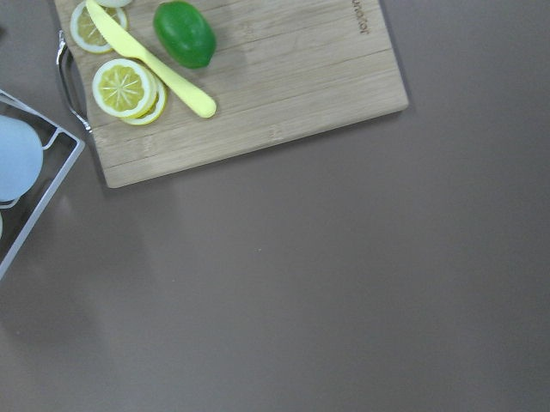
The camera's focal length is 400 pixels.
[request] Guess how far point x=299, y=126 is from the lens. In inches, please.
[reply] 16.4
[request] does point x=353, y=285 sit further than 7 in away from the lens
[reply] Yes
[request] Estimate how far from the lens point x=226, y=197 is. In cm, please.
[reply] 43.2
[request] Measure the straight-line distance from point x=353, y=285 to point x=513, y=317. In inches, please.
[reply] 7.0
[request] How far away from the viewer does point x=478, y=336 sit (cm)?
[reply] 43.5
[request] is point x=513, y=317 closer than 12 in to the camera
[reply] No
